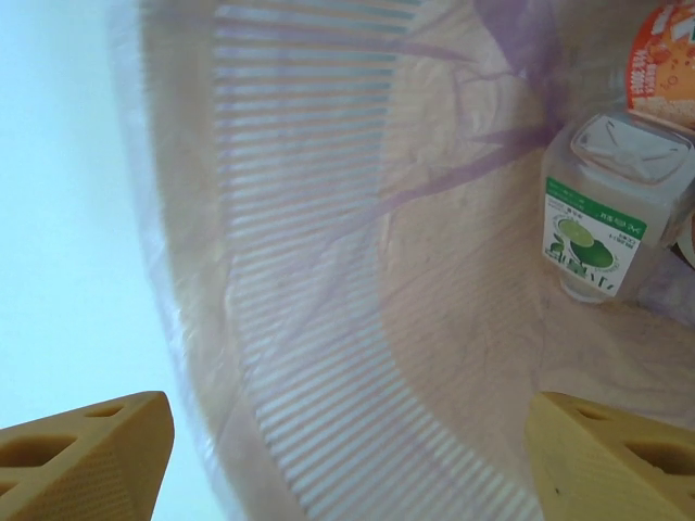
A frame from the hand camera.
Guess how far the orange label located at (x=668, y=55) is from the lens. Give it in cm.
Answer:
~18.4 centimeters
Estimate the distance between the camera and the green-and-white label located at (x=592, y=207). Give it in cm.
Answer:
~22.1 centimeters
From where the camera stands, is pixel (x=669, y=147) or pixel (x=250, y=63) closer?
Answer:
pixel (x=250, y=63)
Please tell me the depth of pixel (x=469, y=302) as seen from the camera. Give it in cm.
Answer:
~28.4 centimeters
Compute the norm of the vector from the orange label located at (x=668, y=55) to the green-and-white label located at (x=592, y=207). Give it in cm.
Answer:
~7.3 centimeters
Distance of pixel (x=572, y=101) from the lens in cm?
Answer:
~23.3 centimeters
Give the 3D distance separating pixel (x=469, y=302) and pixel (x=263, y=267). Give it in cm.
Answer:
~15.8 centimeters
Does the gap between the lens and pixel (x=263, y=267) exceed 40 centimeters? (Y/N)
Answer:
N
